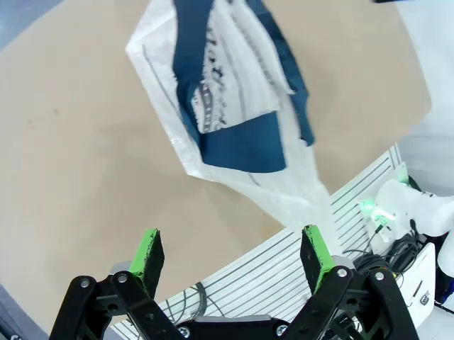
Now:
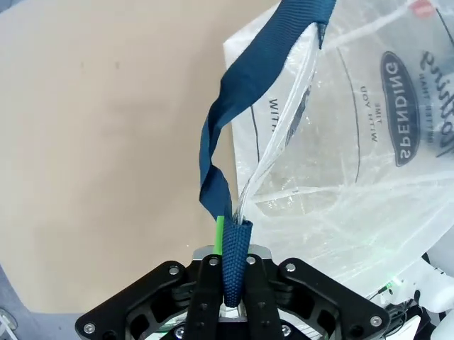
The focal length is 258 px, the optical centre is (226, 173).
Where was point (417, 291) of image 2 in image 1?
[411, 220]
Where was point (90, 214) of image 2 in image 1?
[78, 241]
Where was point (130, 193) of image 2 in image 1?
[102, 212]
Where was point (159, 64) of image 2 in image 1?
[88, 98]
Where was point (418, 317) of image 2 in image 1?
[432, 244]
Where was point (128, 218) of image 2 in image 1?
[108, 234]
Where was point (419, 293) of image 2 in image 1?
[414, 222]
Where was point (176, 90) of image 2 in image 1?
[108, 115]
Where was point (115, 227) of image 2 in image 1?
[100, 244]
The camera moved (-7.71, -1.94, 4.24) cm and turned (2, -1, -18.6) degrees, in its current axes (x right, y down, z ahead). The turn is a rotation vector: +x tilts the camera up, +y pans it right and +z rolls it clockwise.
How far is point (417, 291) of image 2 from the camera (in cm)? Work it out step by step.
Match in image 1: (411, 220)
Lens distortion: too large to triangulate
Depth by eye ≈ 52.2 cm
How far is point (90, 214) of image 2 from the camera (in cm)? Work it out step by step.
Match in image 1: (78, 241)
Lens distortion: too large to triangulate
Depth by eye ≈ 36.9 cm
